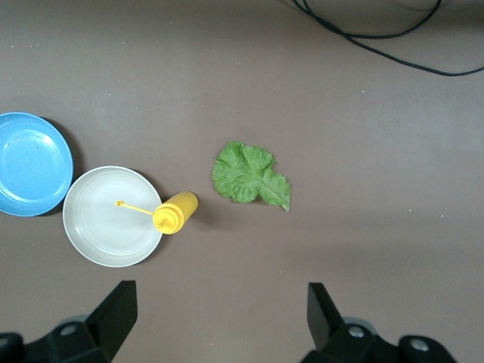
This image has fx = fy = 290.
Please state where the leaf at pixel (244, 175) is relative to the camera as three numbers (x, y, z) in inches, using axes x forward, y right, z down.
[21.9, 0.1, -0.5]
